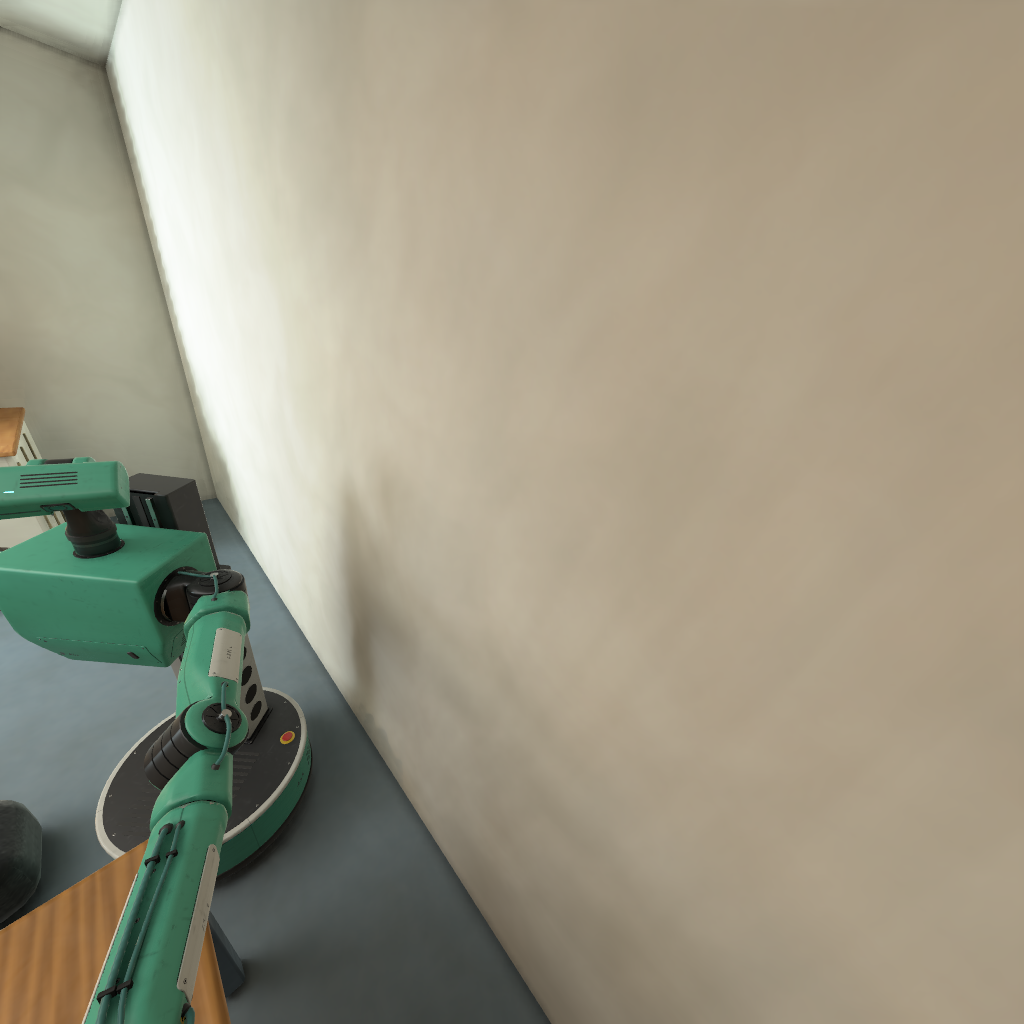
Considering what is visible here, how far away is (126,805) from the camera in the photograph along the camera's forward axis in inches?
45.90

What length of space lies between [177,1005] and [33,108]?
3828 millimetres

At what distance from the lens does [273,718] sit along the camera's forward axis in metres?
1.455

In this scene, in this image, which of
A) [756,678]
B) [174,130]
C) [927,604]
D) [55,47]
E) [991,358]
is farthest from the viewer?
[55,47]

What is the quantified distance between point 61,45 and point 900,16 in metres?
3.748

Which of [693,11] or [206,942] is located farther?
[206,942]

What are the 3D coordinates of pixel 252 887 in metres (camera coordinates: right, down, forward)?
(-0.857, 1.240, 1.233)

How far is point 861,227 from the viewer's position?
28.7 cm

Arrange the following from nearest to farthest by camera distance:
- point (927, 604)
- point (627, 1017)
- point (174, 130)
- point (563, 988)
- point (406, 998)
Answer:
point (927, 604)
point (627, 1017)
point (563, 988)
point (406, 998)
point (174, 130)

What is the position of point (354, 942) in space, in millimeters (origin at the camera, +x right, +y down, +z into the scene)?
(-488, 1334, 1158)

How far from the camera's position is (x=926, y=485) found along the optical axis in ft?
0.975

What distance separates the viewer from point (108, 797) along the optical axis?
1.177 m

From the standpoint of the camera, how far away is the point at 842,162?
0.286 meters

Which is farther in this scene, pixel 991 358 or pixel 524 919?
pixel 524 919

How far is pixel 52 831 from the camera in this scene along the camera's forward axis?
50.74 inches

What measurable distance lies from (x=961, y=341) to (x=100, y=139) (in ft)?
12.832

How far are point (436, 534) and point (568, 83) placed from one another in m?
0.717

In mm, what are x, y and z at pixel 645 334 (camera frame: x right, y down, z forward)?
(150, -199, 419)

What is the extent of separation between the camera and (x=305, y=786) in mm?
1424

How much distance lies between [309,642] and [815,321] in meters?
2.441

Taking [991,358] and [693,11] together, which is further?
[693,11]

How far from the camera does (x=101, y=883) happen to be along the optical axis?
2.283 ft

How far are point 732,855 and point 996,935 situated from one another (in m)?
0.236
